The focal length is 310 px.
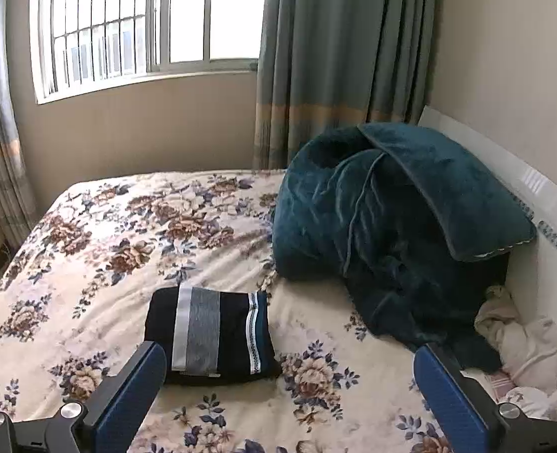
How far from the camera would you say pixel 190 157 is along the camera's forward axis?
164.8cm

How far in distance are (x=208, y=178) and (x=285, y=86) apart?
570mm

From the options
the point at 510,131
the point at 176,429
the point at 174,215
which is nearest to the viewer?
the point at 176,429

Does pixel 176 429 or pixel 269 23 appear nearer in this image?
pixel 176 429

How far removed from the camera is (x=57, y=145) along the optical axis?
1473 mm

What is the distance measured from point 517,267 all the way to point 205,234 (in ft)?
3.548

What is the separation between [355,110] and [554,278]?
1.184 m

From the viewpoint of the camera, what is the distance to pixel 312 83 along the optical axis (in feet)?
4.610

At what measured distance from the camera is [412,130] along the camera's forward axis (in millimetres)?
1043

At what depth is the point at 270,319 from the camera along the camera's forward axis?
2.711ft

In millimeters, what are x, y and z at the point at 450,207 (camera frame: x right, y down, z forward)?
(457, -60, 743)

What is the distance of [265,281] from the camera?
0.925m

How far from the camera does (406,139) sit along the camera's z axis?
0.965m

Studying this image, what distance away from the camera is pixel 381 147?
99.7 cm

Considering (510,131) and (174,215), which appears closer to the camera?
(510,131)

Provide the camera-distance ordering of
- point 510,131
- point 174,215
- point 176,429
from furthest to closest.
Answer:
point 174,215, point 510,131, point 176,429

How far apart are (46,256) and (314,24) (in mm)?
1496

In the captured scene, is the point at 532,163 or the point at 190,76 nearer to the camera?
the point at 532,163

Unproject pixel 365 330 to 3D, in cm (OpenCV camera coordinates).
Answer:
(24.4, 28.7, 81.4)

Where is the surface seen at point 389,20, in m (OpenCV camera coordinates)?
(0.508, -0.988, 1.169)

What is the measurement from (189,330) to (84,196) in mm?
1046

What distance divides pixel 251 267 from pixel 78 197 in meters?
0.980

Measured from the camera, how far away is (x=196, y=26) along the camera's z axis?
1.356 metres
